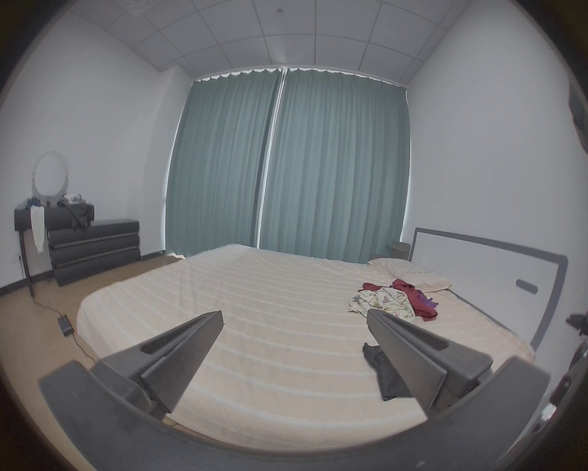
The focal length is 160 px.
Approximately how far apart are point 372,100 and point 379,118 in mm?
297

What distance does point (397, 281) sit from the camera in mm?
793

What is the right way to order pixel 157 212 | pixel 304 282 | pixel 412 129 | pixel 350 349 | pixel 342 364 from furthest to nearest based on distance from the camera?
pixel 157 212, pixel 412 129, pixel 304 282, pixel 350 349, pixel 342 364

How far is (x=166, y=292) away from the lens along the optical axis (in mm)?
593

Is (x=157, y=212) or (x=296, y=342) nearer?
(x=296, y=342)

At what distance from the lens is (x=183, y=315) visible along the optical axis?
0.485 meters

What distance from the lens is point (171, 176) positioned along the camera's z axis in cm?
192.8

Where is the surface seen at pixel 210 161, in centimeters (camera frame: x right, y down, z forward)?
(-110.2, -99.2, 185.7)

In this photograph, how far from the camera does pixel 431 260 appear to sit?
1137mm

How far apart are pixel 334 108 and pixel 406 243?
1.897 metres

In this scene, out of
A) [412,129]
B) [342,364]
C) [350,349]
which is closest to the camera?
[342,364]

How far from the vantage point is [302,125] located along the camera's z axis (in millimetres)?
1717

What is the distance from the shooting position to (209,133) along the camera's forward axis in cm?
180.2

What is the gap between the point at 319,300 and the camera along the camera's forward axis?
0.770 m

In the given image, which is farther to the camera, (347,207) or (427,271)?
(347,207)

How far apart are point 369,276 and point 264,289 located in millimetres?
840

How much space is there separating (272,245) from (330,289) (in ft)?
3.786

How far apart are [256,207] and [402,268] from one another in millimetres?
1671

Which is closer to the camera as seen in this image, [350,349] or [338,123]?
[350,349]

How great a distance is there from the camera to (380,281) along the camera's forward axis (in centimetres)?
108.1

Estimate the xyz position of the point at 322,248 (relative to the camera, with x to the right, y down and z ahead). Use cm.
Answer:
(34.7, 15.5, 189.8)

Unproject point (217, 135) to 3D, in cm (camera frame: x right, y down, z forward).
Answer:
(-101.8, -134.9, 180.1)

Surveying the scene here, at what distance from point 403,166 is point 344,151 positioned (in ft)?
2.629
